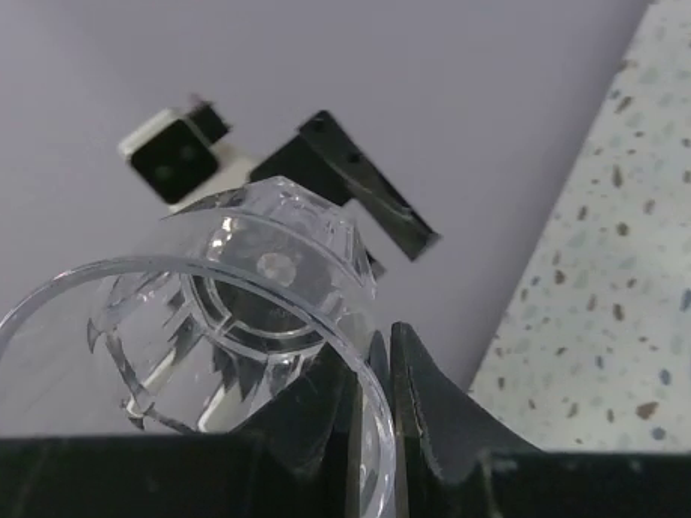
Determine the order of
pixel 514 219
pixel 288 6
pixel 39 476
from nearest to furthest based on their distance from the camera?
pixel 39 476 < pixel 288 6 < pixel 514 219

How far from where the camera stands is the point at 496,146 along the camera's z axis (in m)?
0.743

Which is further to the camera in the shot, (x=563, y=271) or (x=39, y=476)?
(x=563, y=271)

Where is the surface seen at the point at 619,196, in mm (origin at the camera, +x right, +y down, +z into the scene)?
(305, -70, 640)

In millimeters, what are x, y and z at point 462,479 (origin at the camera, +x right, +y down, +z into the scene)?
(8, 15, 39)

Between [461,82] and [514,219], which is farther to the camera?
[514,219]

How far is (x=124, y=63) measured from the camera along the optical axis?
0.637 m

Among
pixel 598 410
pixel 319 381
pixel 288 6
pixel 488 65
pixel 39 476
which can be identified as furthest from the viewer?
pixel 488 65

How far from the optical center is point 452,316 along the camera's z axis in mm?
837

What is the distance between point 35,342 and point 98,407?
1.06 inches

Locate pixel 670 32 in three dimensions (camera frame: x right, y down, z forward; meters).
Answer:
(0.357, -0.249, 0.625)

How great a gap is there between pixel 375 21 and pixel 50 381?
60.8 centimetres

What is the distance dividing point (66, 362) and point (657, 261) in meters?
0.567

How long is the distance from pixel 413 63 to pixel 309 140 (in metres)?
0.403

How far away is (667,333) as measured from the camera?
1.744ft

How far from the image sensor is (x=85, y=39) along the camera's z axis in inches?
24.47

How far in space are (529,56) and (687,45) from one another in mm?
175

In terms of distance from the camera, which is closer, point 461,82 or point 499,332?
point 461,82

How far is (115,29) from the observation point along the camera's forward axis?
0.622m

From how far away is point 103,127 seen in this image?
0.658 meters

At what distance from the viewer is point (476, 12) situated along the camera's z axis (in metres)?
0.675

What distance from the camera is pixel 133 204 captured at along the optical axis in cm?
69.7

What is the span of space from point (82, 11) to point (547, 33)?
1.693 ft
